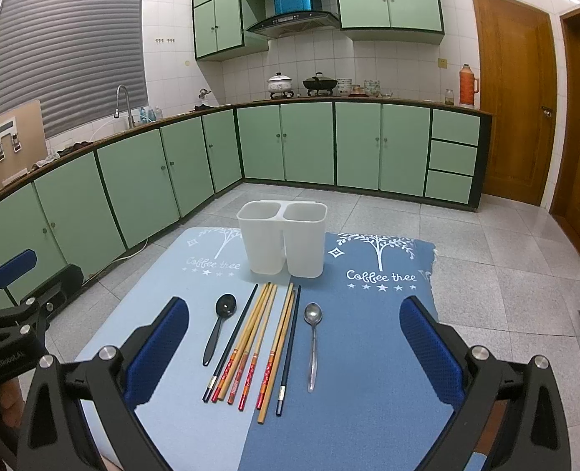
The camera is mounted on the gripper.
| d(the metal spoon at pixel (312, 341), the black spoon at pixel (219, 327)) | 6 inches |
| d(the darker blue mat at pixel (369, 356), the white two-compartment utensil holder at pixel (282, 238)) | 10 inches |
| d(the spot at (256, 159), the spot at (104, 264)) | 63 inches |
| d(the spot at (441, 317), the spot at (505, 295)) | 17 inches |
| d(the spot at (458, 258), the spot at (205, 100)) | 104 inches |
